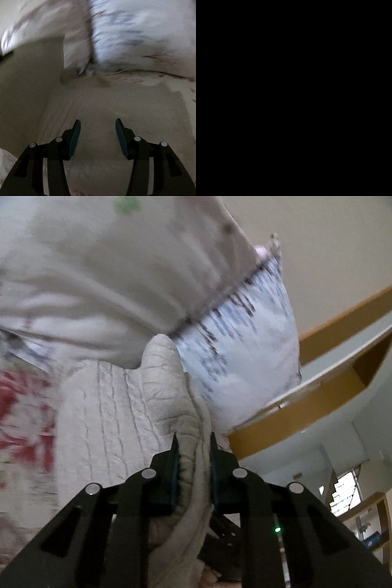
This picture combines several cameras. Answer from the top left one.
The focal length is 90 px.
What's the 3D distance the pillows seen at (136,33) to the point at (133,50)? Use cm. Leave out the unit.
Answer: 5.0
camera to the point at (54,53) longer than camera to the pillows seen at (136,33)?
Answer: Yes.
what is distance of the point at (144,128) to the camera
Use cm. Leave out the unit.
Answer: 13.7
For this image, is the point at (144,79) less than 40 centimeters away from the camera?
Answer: Yes.
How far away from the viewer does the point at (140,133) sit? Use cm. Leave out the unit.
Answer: 13.4
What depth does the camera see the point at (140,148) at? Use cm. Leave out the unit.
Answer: 6.2
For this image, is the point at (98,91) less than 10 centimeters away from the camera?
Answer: No.
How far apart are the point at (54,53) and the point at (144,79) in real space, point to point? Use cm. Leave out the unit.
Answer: 27.3
